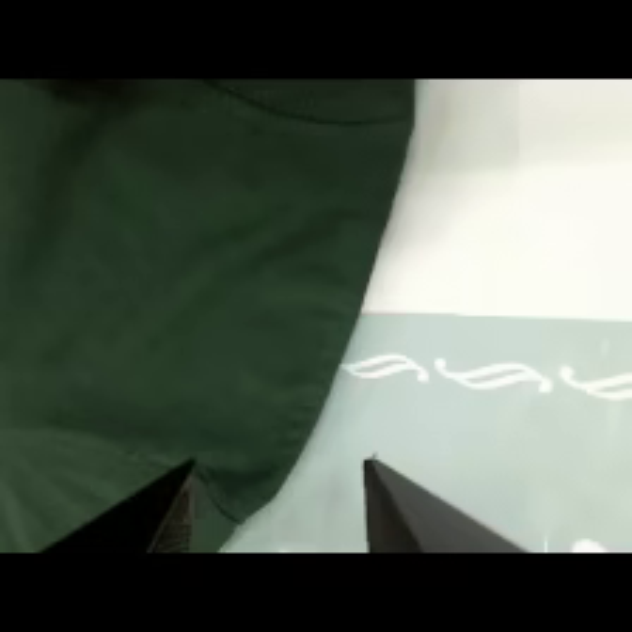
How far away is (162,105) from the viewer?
199 millimetres

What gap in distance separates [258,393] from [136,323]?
53 millimetres

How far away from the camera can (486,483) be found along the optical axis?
0.213m

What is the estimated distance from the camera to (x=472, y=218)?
177mm

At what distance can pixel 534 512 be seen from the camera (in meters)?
0.210

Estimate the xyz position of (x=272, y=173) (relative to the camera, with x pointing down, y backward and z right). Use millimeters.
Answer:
(-53, -194, -1)

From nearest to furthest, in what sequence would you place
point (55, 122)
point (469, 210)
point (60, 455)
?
1. point (469, 210)
2. point (55, 122)
3. point (60, 455)

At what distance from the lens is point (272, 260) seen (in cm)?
20.7

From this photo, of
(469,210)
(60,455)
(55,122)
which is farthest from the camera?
(60,455)

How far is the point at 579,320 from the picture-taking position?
6.99 inches

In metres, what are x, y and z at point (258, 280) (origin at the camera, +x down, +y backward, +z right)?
(-0.023, -0.212, -0.005)

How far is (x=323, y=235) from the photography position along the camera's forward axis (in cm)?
19.6

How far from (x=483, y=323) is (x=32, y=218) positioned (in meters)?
0.166

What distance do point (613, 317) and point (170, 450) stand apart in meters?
0.166

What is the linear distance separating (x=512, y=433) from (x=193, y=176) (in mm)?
128

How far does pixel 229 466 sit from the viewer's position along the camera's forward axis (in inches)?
9.78

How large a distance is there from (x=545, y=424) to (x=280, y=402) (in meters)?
0.088

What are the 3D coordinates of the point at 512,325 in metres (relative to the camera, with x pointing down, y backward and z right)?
(-0.007, -0.186, 0.068)

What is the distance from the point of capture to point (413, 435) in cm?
21.7

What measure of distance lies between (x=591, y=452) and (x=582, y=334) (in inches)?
1.53

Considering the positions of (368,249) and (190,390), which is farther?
(190,390)

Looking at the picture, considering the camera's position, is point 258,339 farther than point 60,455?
No

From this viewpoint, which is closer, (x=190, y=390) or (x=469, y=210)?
(x=469, y=210)
